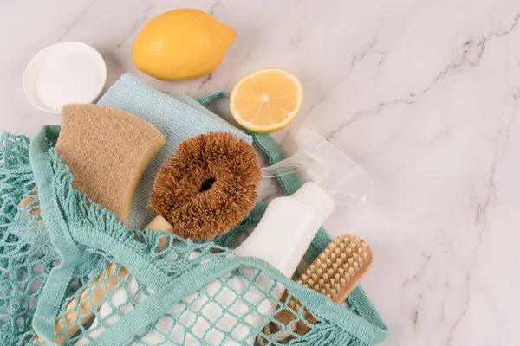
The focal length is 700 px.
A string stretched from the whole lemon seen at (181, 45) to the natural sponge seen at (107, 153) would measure 11.3 cm.
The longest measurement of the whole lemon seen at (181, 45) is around 9.1 cm.
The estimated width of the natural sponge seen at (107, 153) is 7.8 cm.
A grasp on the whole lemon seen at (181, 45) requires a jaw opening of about 6.1 cm.
